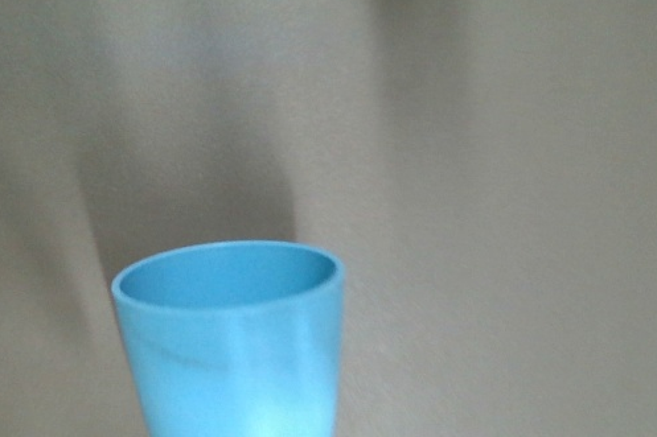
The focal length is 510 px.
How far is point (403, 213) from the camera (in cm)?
23.0
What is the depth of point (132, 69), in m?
0.196
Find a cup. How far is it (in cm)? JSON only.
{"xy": [231, 325], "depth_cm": 13.9}
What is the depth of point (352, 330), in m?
0.238
